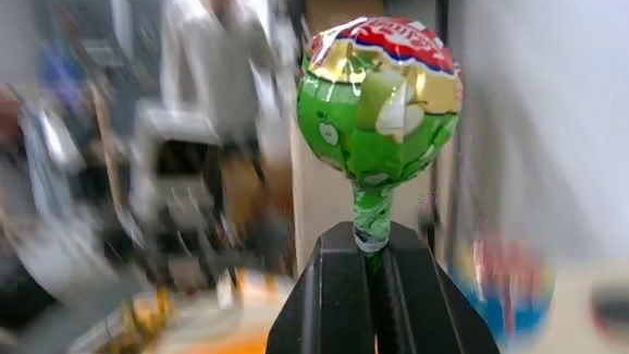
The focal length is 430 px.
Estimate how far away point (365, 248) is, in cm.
7.9
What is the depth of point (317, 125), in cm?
7.3
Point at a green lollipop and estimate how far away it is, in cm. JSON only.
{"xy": [379, 95], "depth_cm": 6.8}
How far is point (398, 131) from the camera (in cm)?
6.8
